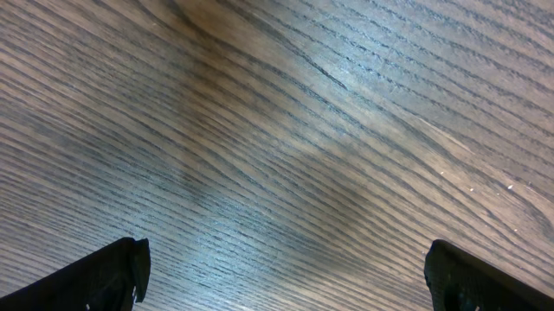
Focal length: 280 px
Depth comparison of the spot at pixel (260, 151) and the spot at pixel (386, 279): the farther is the spot at pixel (386, 279).
The camera is separated from the spot at pixel (164, 285) by 138 millimetres.
Measured from the camera, the farther of the spot at pixel (246, 256) and the spot at pixel (30, 292) is the spot at pixel (246, 256).
The distance between the lens and the spot at pixel (307, 103) is 117 millimetres.
